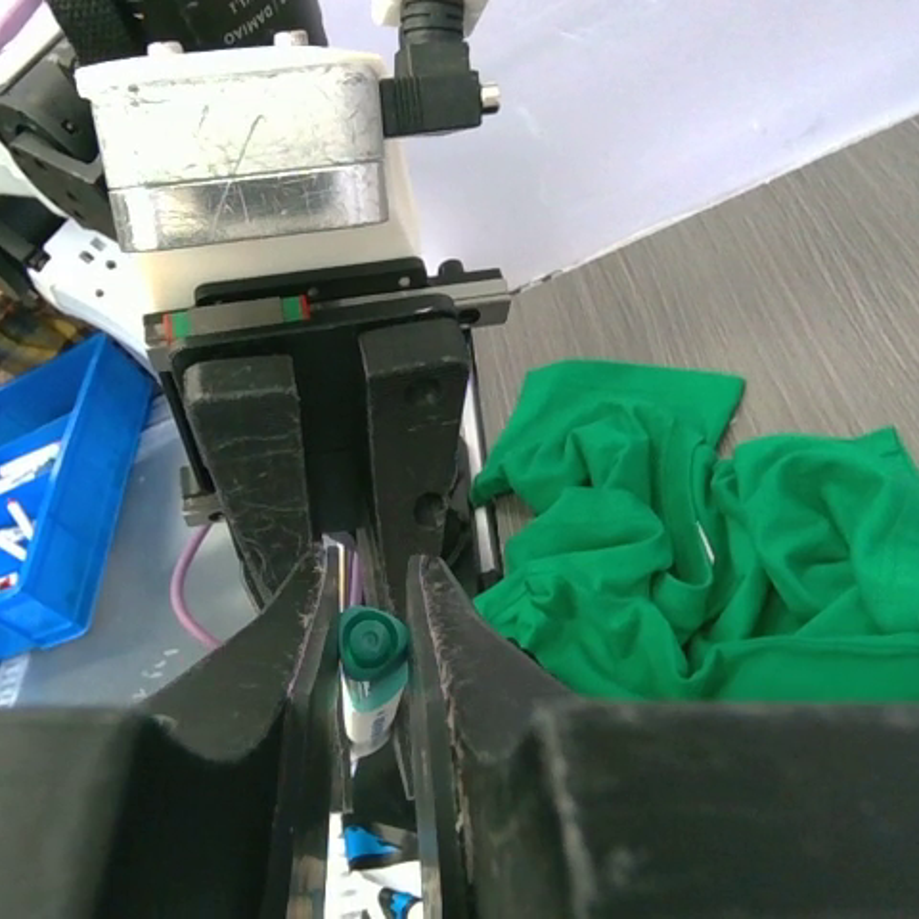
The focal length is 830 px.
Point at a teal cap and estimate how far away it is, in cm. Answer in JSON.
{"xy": [372, 636], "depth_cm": 12.3}
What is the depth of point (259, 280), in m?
0.17
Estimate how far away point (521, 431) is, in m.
0.60
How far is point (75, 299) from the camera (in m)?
0.47
